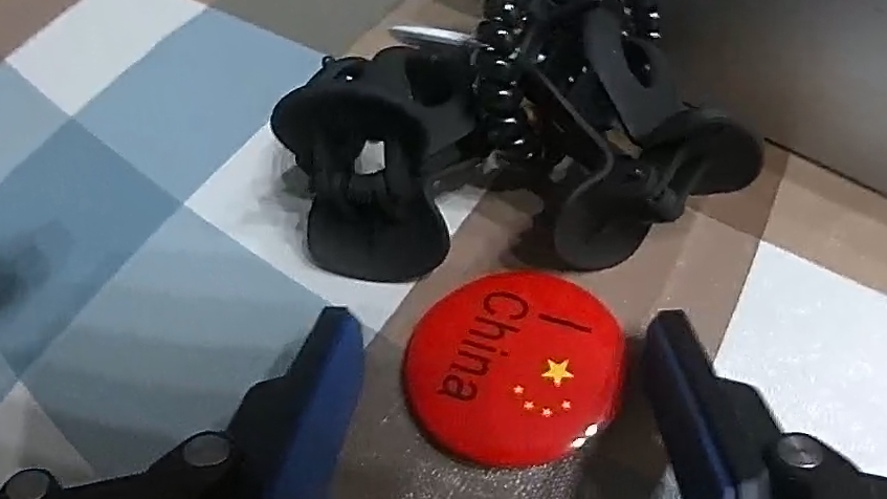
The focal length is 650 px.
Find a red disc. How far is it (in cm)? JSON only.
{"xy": [516, 362], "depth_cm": 11.7}
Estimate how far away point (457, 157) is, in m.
0.132
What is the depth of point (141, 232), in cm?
14.2
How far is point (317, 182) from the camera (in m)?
0.124
